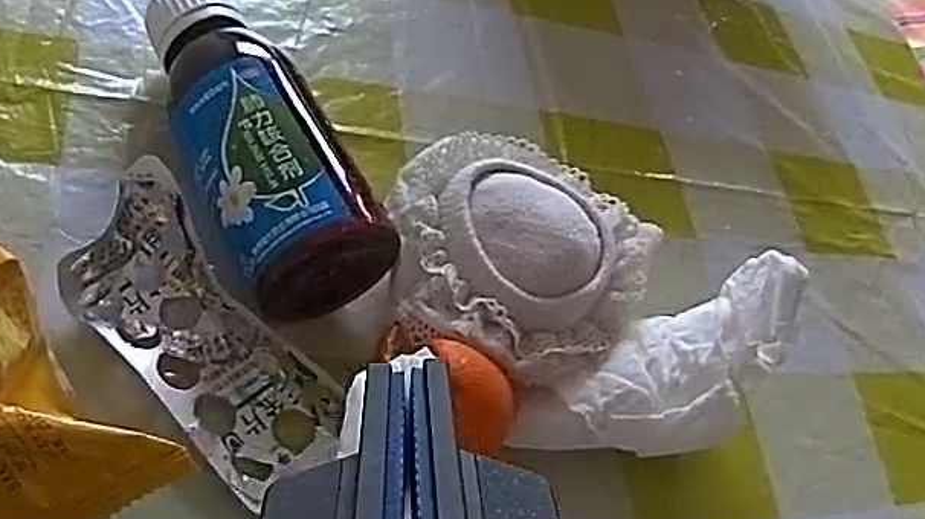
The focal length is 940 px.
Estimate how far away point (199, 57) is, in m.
0.270
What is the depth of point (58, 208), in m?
0.263
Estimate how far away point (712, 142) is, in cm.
38.3
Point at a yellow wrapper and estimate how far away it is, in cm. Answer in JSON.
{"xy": [5, 451], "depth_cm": 17.7}
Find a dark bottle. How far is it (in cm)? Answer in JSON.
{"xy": [310, 237], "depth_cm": 23.6}
